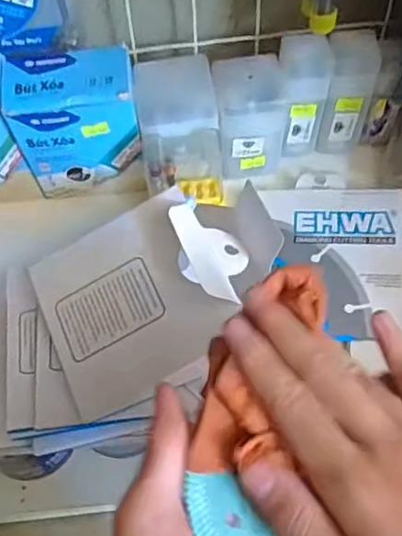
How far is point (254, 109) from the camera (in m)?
0.44
